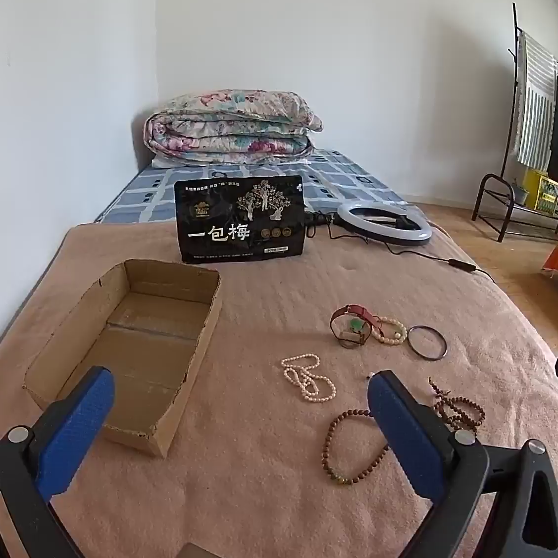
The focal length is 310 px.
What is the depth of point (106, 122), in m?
0.82
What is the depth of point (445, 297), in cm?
47.1
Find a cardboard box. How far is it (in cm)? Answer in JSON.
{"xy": [144, 323], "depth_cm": 42.0}
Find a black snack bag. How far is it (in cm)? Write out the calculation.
Location: (238, 218)
Edges: (176, 221), (303, 216)
Span in pixels = sqrt((303 - 176)^2 + (221 - 216)^2) = 127 px
Real span ≈ 23.3 cm
Depth = focal length * real span / span in pixels = 310 * 23.3 / 127 = 56.9 cm
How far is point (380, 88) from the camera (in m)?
1.40
